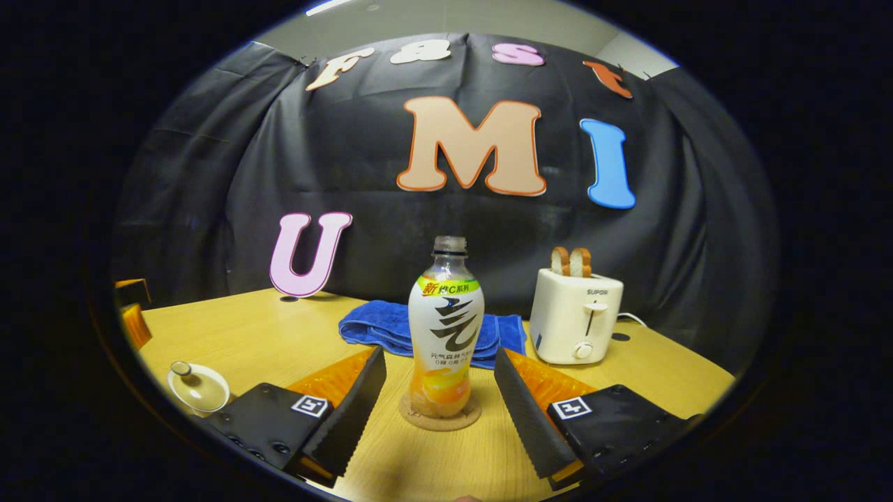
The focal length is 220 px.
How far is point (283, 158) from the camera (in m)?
0.645
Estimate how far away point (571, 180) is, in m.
0.498
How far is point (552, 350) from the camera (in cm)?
31.0
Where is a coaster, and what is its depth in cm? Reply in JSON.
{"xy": [457, 422], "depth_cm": 18.3}
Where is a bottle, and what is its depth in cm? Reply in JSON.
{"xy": [444, 295], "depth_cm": 15.1}
